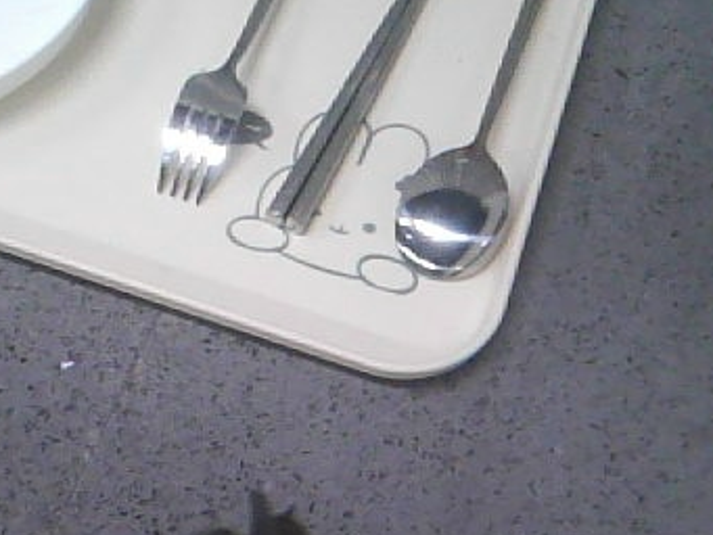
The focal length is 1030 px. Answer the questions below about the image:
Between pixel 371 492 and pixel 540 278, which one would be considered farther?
pixel 540 278

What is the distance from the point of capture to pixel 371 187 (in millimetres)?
370

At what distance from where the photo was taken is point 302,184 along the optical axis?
362mm

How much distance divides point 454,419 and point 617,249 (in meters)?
0.089

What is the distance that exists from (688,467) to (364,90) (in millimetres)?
173

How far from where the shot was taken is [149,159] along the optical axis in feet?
1.204

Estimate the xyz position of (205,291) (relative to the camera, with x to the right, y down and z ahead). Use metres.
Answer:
(-0.050, 0.008, 0.339)

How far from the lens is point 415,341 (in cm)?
33.8

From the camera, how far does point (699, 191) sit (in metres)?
0.383

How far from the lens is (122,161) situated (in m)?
0.365

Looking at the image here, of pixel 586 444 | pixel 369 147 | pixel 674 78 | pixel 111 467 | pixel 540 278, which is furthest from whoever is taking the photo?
pixel 674 78

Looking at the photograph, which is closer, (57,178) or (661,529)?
(661,529)

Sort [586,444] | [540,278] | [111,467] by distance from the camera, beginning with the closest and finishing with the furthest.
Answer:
[111,467] < [586,444] < [540,278]

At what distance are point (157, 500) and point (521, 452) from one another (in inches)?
4.40

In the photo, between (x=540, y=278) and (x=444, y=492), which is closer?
(x=444, y=492)

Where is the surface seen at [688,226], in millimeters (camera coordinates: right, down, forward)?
(113, -13, 374)

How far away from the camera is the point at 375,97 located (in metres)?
0.392

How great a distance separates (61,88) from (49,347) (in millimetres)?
110

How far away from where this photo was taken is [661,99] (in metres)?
0.405

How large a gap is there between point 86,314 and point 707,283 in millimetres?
207

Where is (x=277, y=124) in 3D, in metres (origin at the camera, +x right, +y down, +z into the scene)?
(-0.029, -0.053, 0.382)

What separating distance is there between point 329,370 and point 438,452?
43mm

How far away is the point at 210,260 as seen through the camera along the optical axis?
347 millimetres
